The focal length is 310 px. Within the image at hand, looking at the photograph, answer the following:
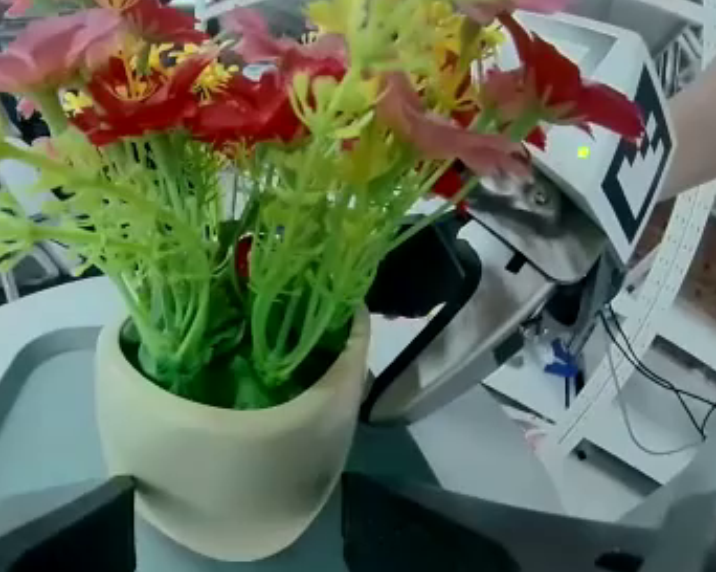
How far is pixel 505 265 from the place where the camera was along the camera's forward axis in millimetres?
132

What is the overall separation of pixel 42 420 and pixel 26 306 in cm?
15.4

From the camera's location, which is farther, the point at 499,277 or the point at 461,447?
the point at 461,447

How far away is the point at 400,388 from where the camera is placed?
0.130 metres

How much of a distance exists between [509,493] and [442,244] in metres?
0.139

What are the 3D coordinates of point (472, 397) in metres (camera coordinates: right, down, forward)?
(0.083, 0.075, 0.222)

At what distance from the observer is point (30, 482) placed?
0.082 metres

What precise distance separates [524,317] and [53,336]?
0.287 meters

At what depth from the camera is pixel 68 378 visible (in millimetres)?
145

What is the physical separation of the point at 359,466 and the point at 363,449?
0.011 metres

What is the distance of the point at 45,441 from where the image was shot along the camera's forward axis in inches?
4.11

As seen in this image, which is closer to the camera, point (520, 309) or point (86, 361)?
point (520, 309)

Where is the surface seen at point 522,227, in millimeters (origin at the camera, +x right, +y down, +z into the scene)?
(69, -25, 135)

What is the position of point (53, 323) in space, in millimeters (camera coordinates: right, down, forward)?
(-243, 25, 176)

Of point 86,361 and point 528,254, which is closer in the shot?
point 528,254

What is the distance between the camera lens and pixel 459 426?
0.197m

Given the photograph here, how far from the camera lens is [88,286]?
0.784ft

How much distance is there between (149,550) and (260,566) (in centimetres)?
5.1

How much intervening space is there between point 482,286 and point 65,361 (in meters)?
0.260

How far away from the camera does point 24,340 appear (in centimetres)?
15.1

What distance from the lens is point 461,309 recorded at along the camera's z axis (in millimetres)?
133
